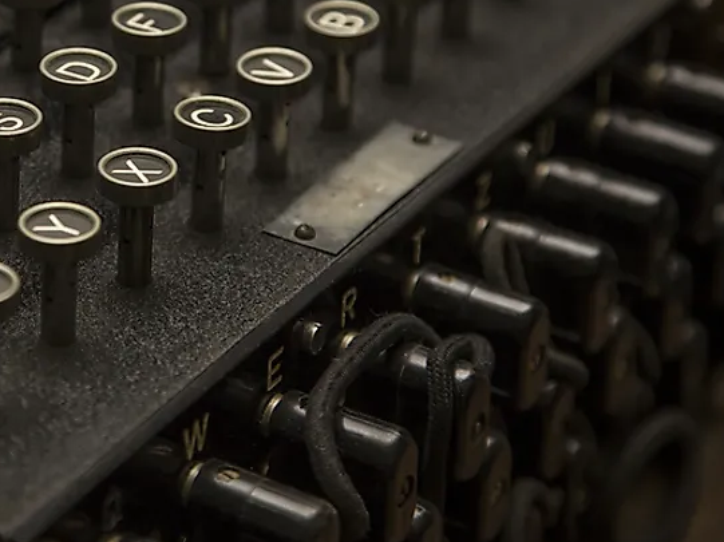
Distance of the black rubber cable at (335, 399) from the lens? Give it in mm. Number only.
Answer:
589
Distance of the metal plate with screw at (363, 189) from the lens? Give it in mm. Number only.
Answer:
630
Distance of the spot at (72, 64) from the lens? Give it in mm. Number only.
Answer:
620
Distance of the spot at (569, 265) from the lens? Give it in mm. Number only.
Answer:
642
